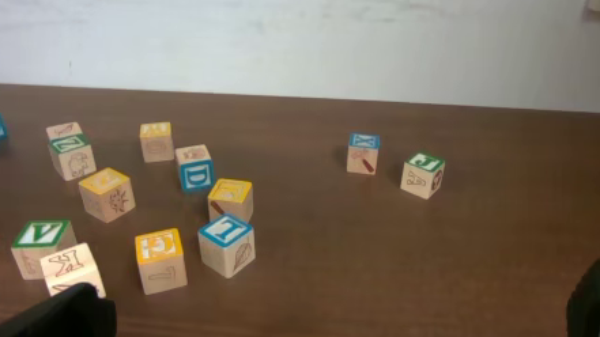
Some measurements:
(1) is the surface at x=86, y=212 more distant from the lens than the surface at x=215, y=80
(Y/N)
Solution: N
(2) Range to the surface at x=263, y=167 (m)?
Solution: 0.473 m
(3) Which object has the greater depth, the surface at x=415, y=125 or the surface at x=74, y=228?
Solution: the surface at x=415, y=125
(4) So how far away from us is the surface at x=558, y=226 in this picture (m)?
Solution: 0.395 m
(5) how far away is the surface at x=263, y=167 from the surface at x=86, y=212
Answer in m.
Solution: 0.172 m
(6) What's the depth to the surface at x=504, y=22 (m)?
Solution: 0.562 m
